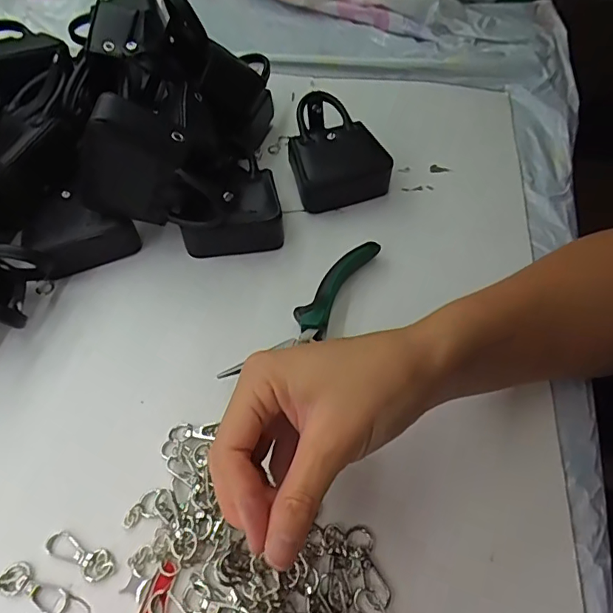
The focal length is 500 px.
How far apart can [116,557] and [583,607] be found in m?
0.246

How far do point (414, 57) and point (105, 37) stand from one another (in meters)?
0.322

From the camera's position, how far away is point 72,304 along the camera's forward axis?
37.3 centimetres

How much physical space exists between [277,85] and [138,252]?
25.2 centimetres

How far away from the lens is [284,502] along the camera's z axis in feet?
0.689

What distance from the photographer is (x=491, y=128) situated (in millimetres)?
555

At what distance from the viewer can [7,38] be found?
0.433 meters

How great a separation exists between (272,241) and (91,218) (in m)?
0.135

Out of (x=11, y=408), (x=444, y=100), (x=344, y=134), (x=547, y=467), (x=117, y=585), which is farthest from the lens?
(x=444, y=100)

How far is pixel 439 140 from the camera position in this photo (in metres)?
0.584

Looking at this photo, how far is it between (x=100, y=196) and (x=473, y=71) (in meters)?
0.407

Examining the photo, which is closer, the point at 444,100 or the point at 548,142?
the point at 548,142

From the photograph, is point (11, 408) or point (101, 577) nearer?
point (101, 577)

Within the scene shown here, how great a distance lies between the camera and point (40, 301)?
372 mm

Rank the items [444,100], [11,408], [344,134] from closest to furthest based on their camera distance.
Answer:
[11,408], [344,134], [444,100]

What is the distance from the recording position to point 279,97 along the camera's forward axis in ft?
1.708

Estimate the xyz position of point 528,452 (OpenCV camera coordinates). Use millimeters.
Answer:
(131, 86, 294)

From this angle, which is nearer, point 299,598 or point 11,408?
point 299,598

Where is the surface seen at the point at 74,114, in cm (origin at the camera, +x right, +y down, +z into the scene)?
(-17.7, -14.7, 38.1)

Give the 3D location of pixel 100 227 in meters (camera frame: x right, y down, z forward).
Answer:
(-0.152, -0.058, 0.366)

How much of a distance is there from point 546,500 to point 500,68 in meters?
0.449

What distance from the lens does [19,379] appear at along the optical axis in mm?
338

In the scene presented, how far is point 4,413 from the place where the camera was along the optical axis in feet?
1.068
